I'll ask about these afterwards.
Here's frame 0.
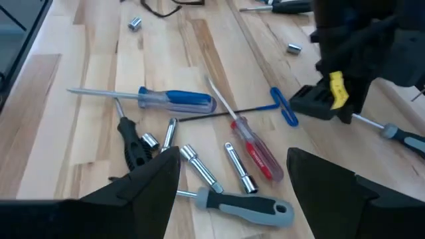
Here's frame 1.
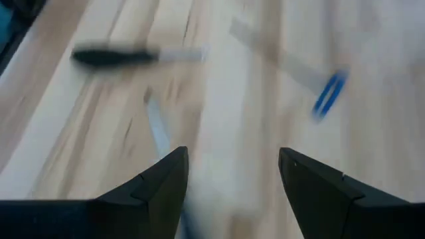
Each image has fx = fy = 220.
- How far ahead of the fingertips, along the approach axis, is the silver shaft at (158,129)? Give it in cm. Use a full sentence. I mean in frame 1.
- Depth-wise, along the approach, the silver shaft at (158,129) lies in front of the fingers by 12.3 centimeters.
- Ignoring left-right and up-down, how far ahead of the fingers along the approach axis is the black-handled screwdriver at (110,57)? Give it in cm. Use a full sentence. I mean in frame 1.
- Ignoring sideways offset, the black-handled screwdriver at (110,57) is ahead of the fingertips along the gripper's pointing direction by 16.7 centimeters.
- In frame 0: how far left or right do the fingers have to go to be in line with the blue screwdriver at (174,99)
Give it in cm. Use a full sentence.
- The arm's lateral step to align the jaws with the blue screwdriver at (174,99) is 6.7 centimeters left.
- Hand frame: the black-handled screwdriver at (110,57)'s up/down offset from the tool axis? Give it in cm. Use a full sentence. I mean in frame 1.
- In the wrist view, the vertical jog that puts the tool tip in line with the black-handled screwdriver at (110,57) is 3.7 centimeters up.
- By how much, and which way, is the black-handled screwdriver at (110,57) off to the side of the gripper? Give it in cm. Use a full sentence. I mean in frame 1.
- The left/right displacement of the black-handled screwdriver at (110,57) relative to the tool tip is 13.6 centimeters left.
